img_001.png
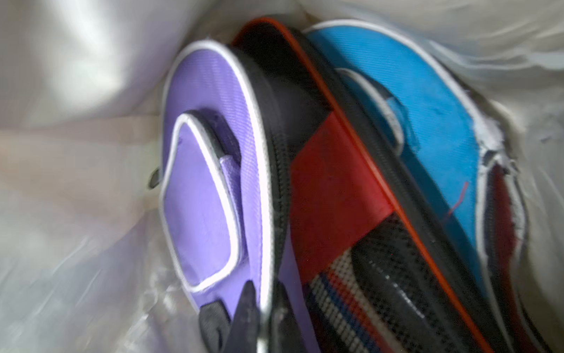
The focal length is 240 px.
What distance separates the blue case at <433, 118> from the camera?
10.9 centimetres
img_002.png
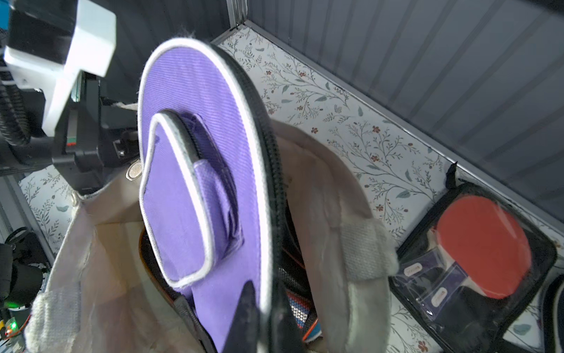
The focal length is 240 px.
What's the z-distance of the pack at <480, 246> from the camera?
44.2 centimetres
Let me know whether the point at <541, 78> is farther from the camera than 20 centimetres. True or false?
True
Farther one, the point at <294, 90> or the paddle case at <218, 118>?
The point at <294, 90>
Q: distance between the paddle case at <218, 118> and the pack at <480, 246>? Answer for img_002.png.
52.5 centimetres
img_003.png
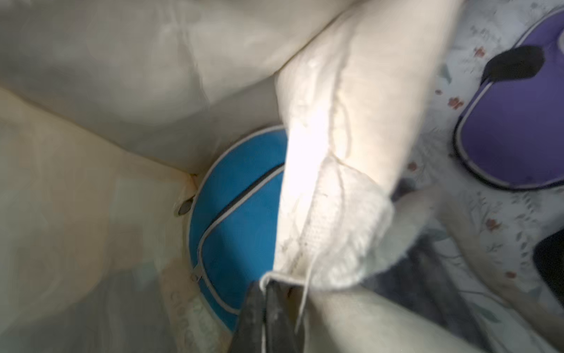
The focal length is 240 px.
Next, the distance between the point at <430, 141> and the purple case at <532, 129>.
9.8 centimetres
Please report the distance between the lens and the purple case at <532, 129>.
27.9 centimetres
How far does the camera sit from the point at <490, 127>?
28.5 centimetres
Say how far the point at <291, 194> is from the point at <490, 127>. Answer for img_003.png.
30.6 centimetres
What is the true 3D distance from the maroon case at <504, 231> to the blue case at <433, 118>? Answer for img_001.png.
5.5 centimetres
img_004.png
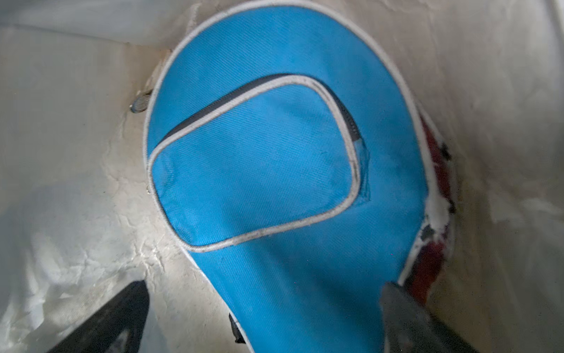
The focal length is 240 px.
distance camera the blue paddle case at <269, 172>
13.7 centimetres
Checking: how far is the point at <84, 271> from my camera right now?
17.4 centimetres
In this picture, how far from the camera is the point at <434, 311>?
18.3 centimetres
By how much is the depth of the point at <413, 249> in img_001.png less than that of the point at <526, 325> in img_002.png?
31.9 centimetres
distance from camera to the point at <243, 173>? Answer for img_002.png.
8.7 centimetres
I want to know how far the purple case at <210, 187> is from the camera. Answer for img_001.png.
13.4 centimetres
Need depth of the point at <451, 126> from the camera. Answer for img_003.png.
30.7 centimetres
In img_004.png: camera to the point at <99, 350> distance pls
6.5 centimetres
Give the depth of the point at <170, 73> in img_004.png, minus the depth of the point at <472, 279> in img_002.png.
-27.2 centimetres
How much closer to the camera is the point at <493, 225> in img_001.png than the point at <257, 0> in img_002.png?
56.9 centimetres
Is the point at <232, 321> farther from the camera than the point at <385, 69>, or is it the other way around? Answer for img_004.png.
The point at <232, 321>
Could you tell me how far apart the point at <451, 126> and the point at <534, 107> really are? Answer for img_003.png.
8.1 centimetres
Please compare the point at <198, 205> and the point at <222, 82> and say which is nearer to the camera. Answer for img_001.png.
The point at <222, 82>
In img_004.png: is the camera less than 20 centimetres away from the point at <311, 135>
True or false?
True
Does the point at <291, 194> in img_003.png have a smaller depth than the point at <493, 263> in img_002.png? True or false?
True
